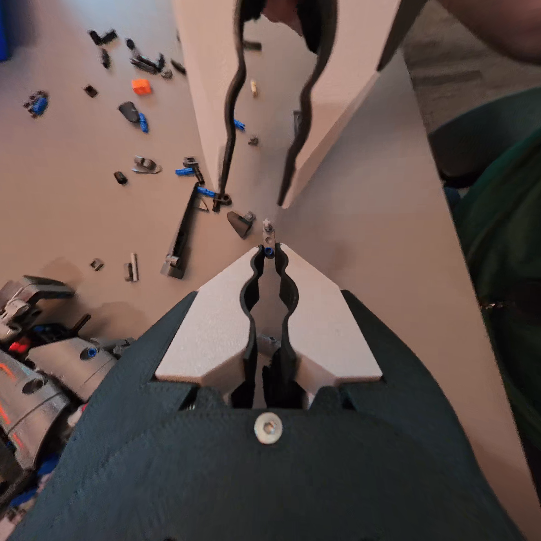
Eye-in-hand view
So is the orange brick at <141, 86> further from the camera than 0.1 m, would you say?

yes

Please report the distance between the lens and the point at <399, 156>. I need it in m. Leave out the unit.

0.215

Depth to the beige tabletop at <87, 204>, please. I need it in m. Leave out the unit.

0.199

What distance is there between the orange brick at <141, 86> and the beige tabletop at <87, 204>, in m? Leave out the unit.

0.120

